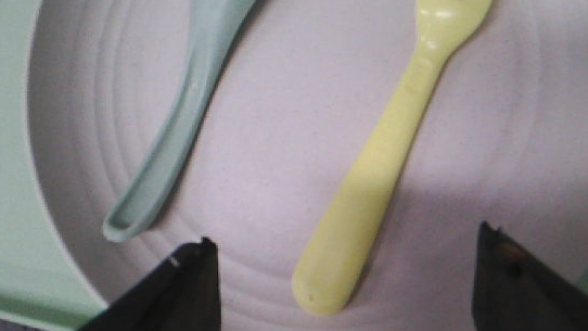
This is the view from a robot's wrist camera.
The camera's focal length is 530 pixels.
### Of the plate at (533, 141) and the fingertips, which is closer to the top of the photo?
the plate at (533, 141)

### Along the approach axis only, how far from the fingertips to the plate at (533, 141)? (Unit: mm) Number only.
75

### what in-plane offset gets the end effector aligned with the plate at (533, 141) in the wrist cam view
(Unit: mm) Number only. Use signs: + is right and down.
[66, -2]

